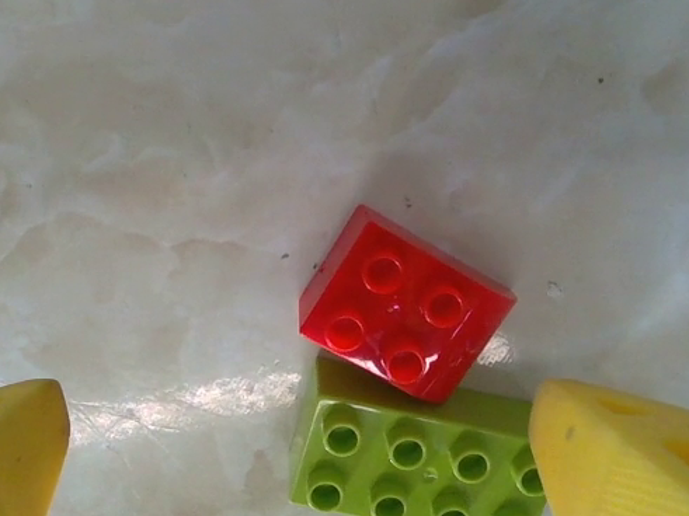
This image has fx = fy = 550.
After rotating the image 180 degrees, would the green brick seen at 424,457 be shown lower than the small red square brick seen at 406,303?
no
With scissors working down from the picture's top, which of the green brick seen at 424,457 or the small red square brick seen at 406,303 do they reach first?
the small red square brick
